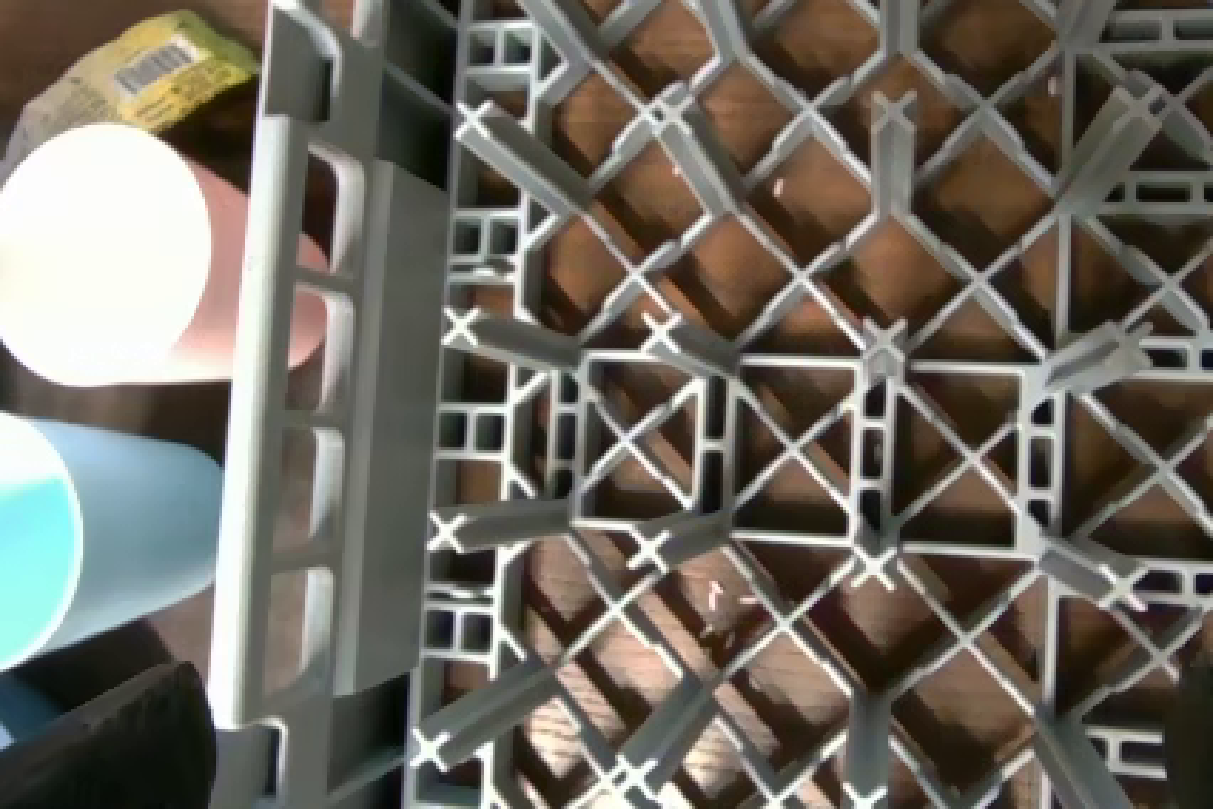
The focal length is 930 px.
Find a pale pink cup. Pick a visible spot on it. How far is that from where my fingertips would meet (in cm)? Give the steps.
Where the fingertips would meet: pixel (695, 739), depth ≈ 9.5 cm
Pale pink cup: pixel (115, 232), depth ≈ 26.6 cm
Ahead = object depth - fingertip depth = 26.6 - 9.5 = 17.1 cm
Right of the fingertips ≈ -16.9 cm
Down from the fingertips ≈ -8.3 cm
Distance = sqrt(ahead^2 + right^2 + down^2) = sqrt(17.1^2 + (-16.9)^2 + (-8.3)^2) = 25.4 cm
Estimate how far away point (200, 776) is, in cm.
8.5
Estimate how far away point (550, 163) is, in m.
0.276
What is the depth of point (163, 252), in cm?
26.2
